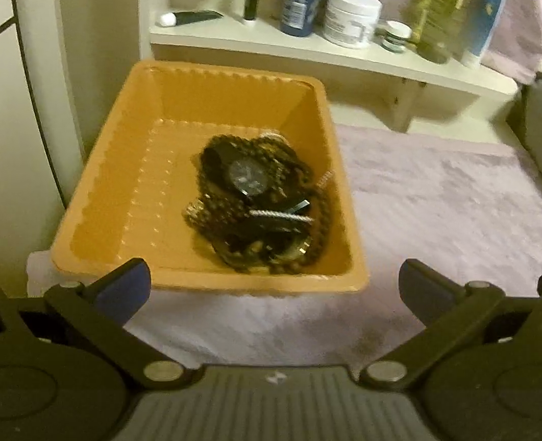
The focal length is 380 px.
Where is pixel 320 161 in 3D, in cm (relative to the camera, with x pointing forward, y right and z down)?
(35.7, 4.7, -5.6)

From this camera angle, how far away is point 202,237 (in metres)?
0.342

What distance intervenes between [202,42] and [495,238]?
0.415 meters

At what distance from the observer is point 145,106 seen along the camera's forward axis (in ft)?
1.287

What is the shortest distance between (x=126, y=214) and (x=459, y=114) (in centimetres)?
52.5

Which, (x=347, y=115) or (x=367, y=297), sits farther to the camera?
(x=347, y=115)

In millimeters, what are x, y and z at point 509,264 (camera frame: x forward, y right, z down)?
(370, 269, 58)

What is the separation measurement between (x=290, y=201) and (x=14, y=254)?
1.642 ft

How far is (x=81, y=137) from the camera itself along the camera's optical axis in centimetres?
59.9

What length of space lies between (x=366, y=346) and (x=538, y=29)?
1.671ft

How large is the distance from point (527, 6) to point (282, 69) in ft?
1.246

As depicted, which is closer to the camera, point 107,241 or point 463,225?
point 107,241

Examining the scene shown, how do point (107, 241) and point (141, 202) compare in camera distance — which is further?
point (141, 202)

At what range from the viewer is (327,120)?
373 mm

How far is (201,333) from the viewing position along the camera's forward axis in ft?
1.026

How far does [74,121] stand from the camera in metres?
0.558

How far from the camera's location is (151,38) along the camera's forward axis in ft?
1.281

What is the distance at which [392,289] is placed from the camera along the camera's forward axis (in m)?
0.358

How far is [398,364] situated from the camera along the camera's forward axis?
2.50 inches

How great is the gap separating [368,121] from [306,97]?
13.7cm

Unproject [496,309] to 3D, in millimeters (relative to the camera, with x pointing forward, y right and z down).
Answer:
(76, 53, 23)

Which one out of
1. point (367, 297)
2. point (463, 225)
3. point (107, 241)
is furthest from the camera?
point (463, 225)

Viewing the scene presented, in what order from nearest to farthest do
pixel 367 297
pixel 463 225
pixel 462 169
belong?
pixel 367 297 → pixel 463 225 → pixel 462 169
